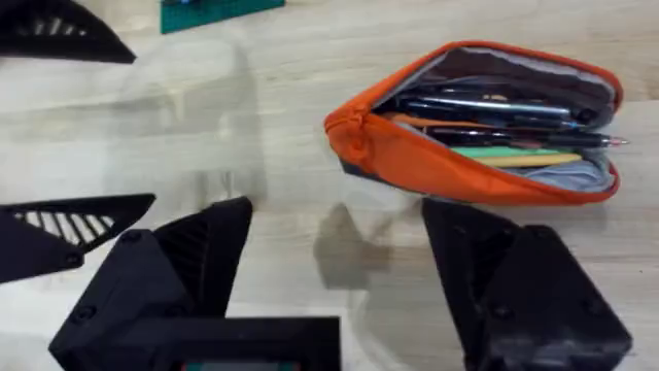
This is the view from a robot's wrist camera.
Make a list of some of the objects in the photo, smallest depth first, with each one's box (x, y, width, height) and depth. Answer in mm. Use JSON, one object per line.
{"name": "orange pencil case", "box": [324, 41, 299, 164], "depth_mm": 294}
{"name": "black pen", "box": [396, 95, 189, 35], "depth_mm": 304}
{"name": "yellow pen", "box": [473, 154, 109, 14], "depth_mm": 306}
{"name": "black pen", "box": [417, 126, 211, 22], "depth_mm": 317}
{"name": "green pen", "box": [450, 146, 119, 12], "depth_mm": 318}

